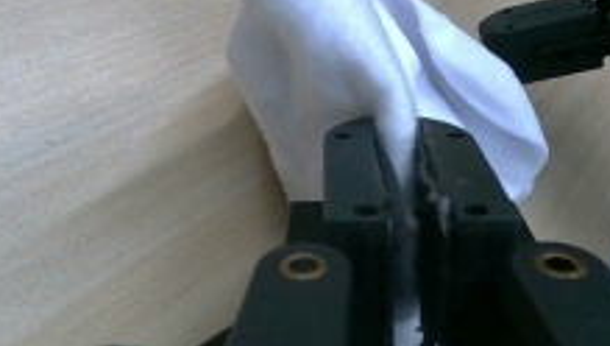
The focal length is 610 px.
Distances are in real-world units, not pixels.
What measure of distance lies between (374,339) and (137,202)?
7.7cm

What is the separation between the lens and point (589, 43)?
0.195m

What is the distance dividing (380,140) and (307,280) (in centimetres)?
4.3

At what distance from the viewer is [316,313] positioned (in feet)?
0.205

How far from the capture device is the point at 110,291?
130 millimetres

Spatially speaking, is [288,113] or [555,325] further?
[288,113]

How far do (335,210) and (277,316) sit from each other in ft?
0.067

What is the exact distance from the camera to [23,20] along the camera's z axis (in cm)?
13.8

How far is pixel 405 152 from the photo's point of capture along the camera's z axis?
104 mm

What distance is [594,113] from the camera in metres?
0.297

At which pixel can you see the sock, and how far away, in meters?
(355, 57), 0.104 meters

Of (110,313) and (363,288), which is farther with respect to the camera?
(110,313)

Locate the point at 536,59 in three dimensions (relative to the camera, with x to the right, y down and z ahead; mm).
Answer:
(81, -39, 204)

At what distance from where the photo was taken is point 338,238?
0.255 feet

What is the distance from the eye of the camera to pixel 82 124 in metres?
0.138

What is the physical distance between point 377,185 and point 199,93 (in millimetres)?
87

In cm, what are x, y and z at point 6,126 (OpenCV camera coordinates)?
(-6.1, -1.0, 12.9)

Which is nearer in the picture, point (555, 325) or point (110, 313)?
point (555, 325)
